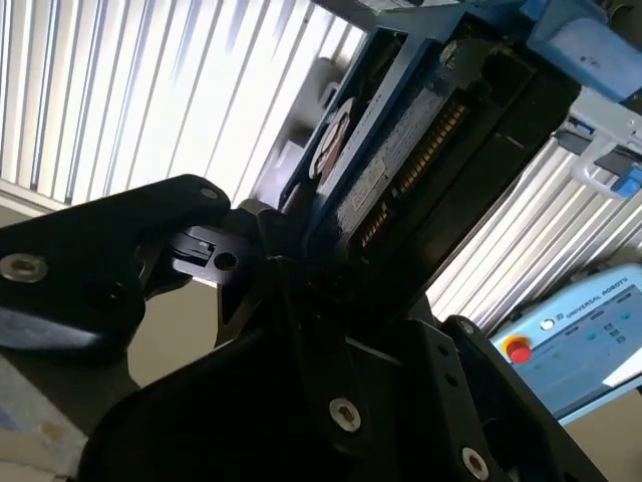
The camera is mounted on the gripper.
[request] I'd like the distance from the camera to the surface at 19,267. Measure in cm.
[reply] around 6.2 centimeters
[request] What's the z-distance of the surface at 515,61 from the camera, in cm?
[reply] around 7.7 centimeters
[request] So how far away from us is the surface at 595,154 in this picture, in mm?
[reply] around 294 millimeters
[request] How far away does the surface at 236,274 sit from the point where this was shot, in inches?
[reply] around 4.1 inches
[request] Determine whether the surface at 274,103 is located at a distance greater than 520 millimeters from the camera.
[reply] no
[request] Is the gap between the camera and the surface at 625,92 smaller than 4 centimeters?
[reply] no
